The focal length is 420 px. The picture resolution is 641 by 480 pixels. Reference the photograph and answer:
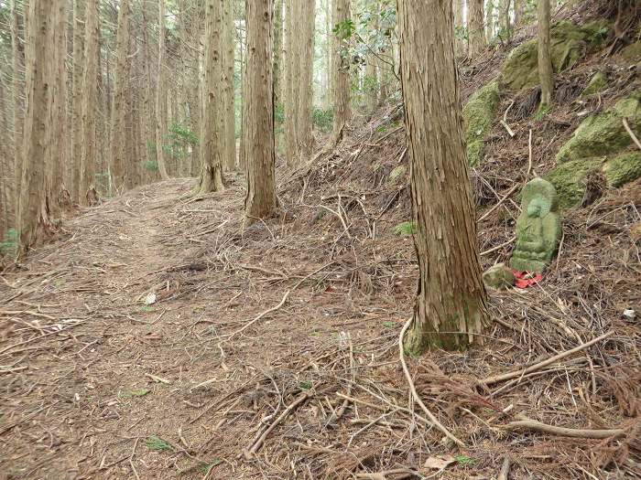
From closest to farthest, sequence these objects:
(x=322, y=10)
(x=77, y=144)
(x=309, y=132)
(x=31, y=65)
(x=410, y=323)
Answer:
(x=410, y=323) < (x=31, y=65) < (x=309, y=132) < (x=77, y=144) < (x=322, y=10)

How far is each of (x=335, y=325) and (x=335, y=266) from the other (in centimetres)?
124

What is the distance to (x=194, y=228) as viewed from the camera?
23.2ft

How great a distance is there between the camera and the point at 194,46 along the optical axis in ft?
59.6

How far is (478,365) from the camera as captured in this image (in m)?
2.79

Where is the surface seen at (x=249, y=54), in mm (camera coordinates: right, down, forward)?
(-1085, -2841, 6406)

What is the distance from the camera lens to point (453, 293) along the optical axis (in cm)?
293

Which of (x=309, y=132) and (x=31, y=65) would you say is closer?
(x=31, y=65)

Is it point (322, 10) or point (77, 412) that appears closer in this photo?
point (77, 412)

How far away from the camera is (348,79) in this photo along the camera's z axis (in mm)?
8789

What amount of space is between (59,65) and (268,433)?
31.3 feet

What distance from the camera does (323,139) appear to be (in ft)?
52.7

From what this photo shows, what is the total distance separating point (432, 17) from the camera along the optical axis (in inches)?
107

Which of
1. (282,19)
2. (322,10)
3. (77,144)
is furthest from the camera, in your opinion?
(322,10)

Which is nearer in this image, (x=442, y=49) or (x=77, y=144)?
(x=442, y=49)

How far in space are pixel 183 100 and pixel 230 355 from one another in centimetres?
2381

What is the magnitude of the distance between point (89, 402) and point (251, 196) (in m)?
4.00

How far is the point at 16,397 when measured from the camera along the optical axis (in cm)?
301

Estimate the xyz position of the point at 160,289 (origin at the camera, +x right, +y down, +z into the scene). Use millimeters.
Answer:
(-1851, 573, 4855)

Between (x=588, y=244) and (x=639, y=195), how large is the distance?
2.29 feet

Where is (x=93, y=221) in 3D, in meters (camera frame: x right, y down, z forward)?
(-4.11, -0.33, 7.60)

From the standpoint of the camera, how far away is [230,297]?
179 inches

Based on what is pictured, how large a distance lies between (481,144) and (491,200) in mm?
1241
